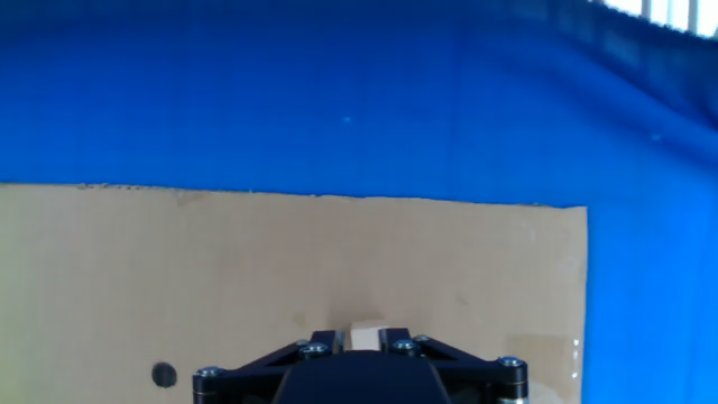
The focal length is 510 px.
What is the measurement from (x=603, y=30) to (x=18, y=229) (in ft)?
1.731

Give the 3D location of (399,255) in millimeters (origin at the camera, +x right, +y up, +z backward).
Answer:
(31, -39, -431)

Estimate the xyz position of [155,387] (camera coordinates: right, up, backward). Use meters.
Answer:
(-0.176, -0.151, -0.430)

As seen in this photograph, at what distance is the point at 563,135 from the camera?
0.436 m

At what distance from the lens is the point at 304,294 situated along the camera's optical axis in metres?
0.431

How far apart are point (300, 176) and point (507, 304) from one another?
0.208 metres

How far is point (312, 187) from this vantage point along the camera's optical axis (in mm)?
435

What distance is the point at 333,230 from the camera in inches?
17.02

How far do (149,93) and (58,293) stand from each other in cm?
18.7

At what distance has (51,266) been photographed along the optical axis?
1.418 ft

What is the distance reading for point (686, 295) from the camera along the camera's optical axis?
0.433 metres

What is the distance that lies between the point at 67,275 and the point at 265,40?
0.261 metres

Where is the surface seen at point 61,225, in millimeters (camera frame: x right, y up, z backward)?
(-257, -13, -433)

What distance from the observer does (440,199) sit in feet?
1.427

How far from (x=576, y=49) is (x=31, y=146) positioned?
0.474 m

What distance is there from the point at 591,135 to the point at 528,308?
0.515ft

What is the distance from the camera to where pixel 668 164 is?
0.434 meters

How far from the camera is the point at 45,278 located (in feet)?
1.417
